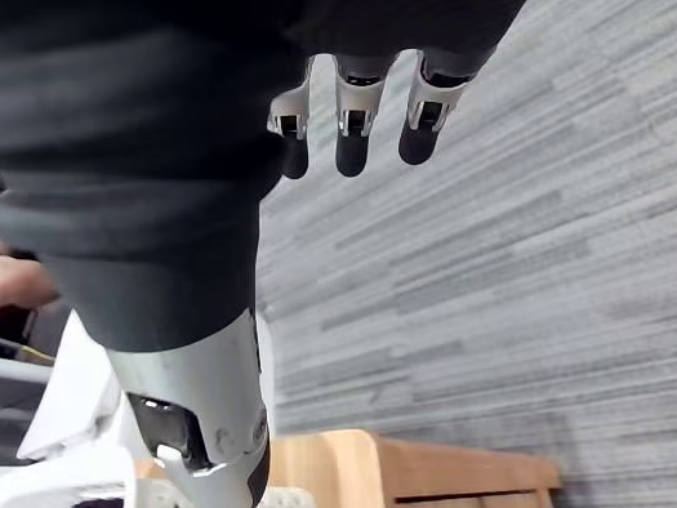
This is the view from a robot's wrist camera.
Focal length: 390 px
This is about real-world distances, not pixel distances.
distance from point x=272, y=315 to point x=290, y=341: 11.7 centimeters.
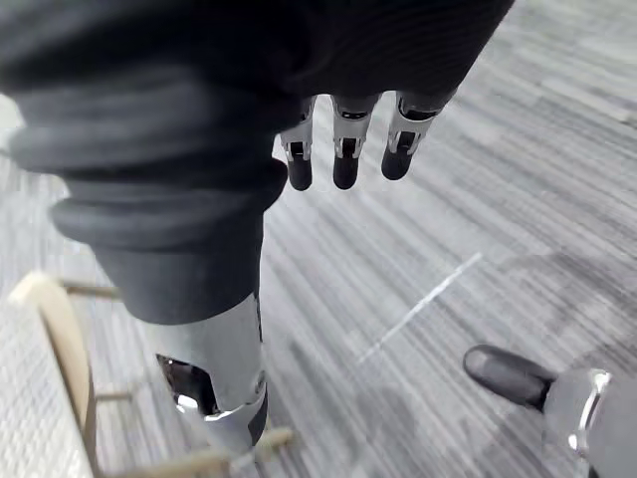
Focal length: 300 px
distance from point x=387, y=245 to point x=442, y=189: 16.0 centimeters.
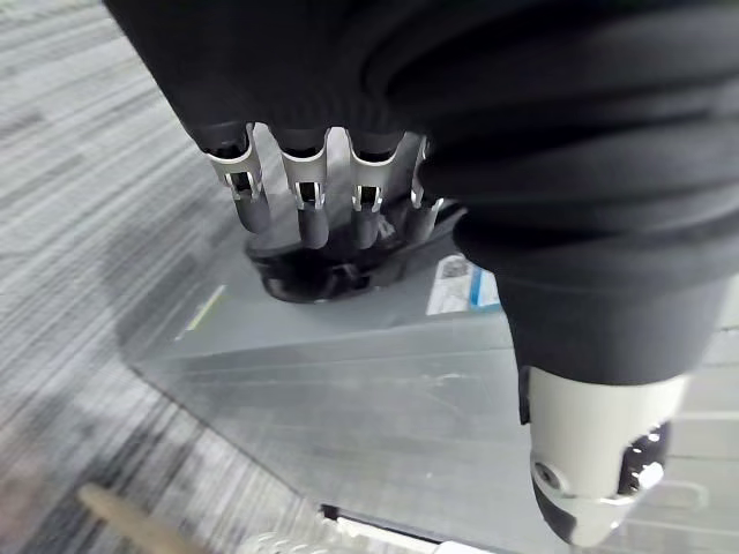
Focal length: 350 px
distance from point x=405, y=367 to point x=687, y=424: 16.7 centimeters.
